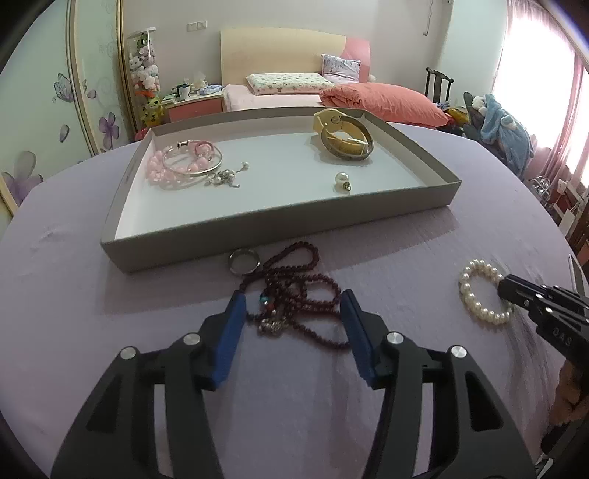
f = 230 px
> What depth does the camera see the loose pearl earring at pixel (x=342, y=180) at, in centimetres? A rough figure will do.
It's about 21cm away.
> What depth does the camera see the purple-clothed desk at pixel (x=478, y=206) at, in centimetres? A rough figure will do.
It's about 23cm away.
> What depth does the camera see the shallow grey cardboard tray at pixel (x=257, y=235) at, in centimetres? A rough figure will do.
It's about 15cm away.
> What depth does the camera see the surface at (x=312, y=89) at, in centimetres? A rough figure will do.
It's about 147cm away.
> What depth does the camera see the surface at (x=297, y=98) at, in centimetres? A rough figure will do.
It's about 137cm away.
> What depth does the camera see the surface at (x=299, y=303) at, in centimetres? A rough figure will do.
It's about 13cm away.
